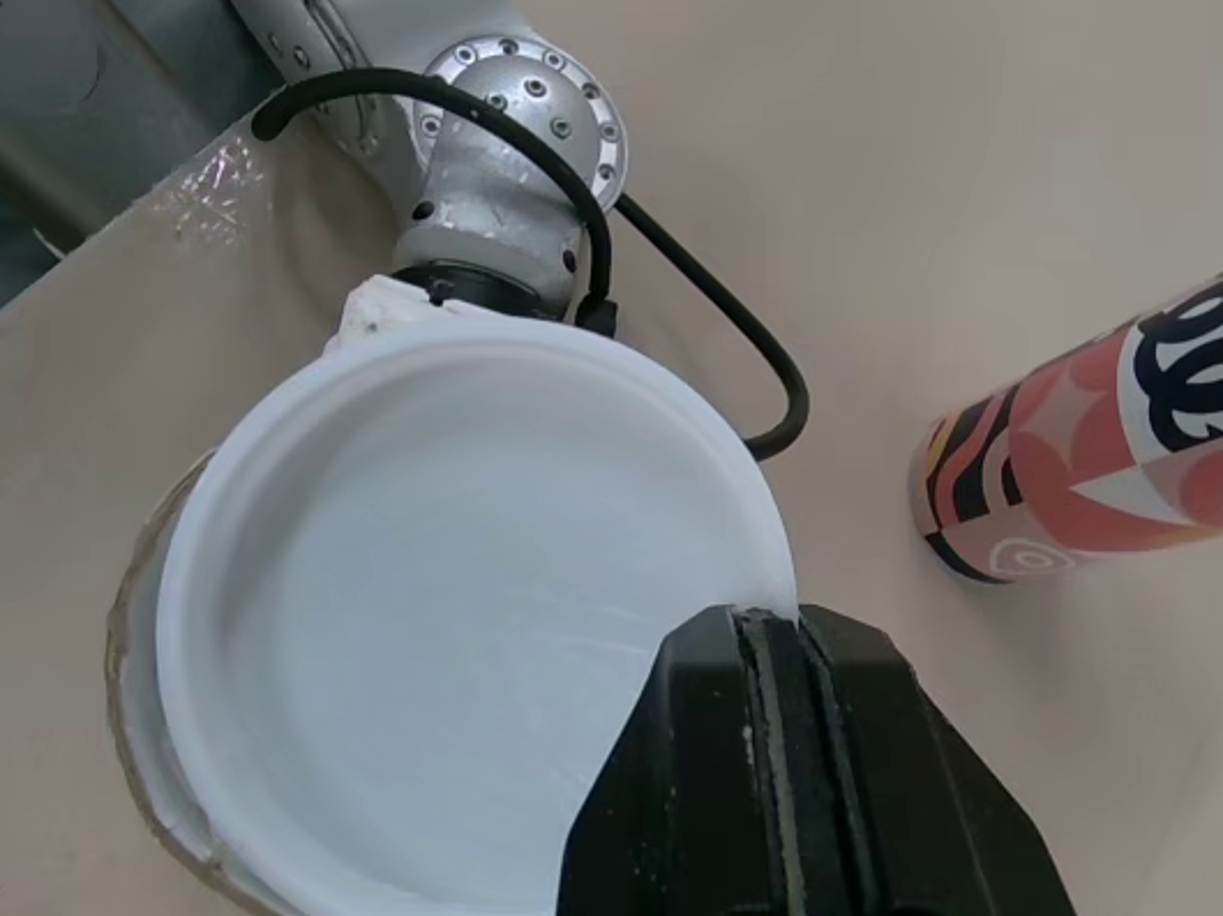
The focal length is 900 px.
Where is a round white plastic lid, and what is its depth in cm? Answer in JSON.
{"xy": [439, 554], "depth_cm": 10.3}
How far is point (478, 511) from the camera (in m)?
0.10
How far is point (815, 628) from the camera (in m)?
0.08
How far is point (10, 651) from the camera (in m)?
0.20
